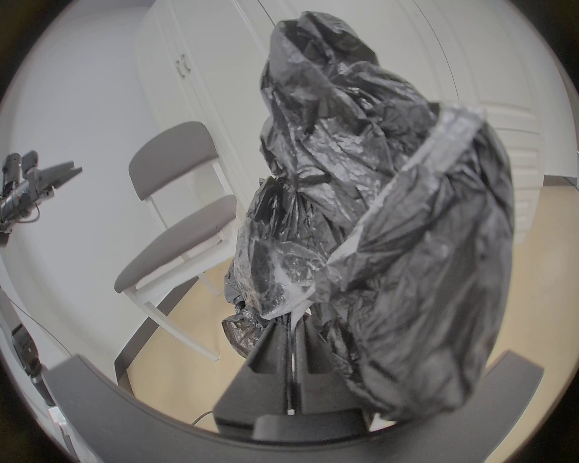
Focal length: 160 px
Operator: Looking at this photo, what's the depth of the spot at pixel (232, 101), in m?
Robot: From the lens, the spot at pixel (232, 101) is about 0.429 m away.
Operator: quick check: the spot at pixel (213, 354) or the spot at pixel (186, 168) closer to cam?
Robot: Comparing the spot at pixel (213, 354) and the spot at pixel (186, 168), the smaller distance from the camera belongs to the spot at pixel (213, 354).
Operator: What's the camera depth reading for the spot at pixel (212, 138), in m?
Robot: The photo places the spot at pixel (212, 138) at a depth of 0.548 m.
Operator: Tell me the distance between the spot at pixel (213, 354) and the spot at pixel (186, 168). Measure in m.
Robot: The 3D distance between the spot at pixel (213, 354) and the spot at pixel (186, 168) comes to 0.709 m.
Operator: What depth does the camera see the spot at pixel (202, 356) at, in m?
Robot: The depth at the spot at pixel (202, 356) is 0.475 m.
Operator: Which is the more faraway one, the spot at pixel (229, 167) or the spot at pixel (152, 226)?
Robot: Between the spot at pixel (229, 167) and the spot at pixel (152, 226), the greater distance from the camera belongs to the spot at pixel (152, 226).
